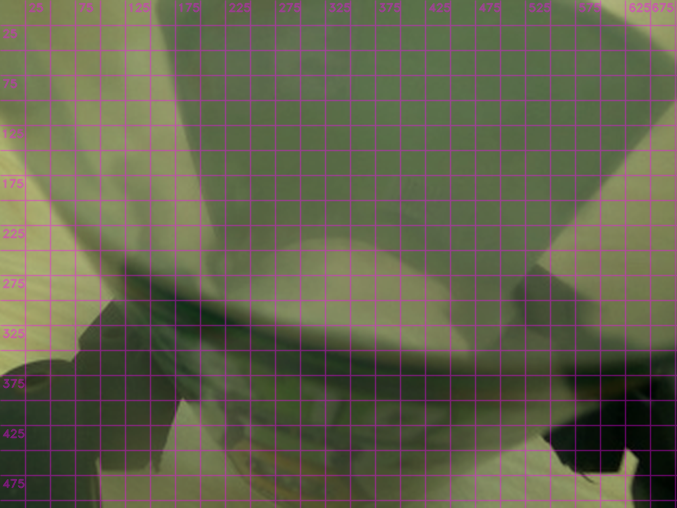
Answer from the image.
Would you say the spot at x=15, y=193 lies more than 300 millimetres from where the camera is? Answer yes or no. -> no
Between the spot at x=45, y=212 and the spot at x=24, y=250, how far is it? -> Roughly 18 millimetres in a straight line.
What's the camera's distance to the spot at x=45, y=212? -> 165 millimetres.
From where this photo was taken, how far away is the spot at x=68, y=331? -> 140 millimetres.
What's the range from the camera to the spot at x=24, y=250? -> 155 millimetres from the camera.
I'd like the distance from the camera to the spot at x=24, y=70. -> Maybe 176 millimetres.
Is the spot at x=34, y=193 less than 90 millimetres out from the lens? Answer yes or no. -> no
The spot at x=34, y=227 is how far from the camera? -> It's about 161 millimetres away.
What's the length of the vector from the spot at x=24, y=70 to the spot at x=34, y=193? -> Estimated: 53 millimetres.
